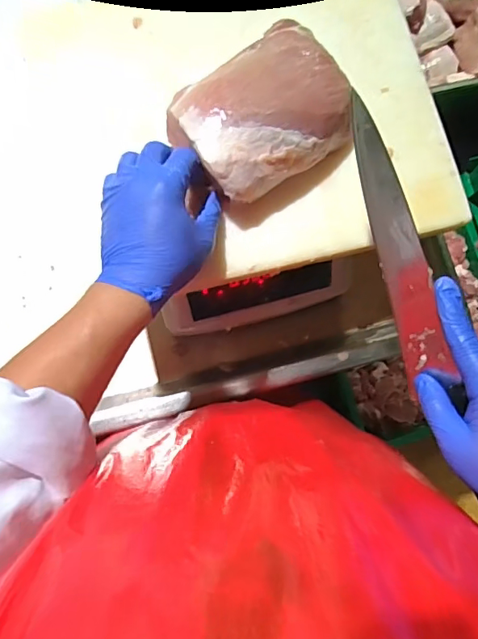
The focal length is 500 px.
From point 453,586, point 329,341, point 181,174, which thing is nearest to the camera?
point 453,586

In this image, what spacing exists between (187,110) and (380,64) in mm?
200

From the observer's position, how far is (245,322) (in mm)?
575

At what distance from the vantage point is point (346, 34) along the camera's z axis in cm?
47.4

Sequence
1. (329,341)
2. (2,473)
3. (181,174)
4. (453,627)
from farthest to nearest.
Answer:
(329,341)
(181,174)
(2,473)
(453,627)

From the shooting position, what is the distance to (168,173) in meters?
0.38

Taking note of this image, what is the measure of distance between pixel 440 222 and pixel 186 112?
24.7 centimetres

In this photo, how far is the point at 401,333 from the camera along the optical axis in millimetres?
390

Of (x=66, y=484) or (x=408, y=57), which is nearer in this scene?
(x=66, y=484)

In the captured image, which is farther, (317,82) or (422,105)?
(422,105)

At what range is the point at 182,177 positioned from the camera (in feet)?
1.26

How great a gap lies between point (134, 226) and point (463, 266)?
83.4 cm

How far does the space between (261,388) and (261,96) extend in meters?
0.32

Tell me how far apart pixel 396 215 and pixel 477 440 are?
0.546 ft

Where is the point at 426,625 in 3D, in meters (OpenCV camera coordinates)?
(0.076, 0.123, 0.200)

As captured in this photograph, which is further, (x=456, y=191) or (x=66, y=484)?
(x=456, y=191)

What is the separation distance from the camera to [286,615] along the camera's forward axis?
0.20 m

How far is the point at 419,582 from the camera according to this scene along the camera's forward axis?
9.01 inches

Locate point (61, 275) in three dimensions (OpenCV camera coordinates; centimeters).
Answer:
(-22.1, -5.5, 62.1)

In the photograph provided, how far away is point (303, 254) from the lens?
449mm

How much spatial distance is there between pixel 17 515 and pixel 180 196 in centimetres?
24.5

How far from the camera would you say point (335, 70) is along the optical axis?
43.3cm

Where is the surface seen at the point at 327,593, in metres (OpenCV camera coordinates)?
(0.037, 0.115, 0.210)
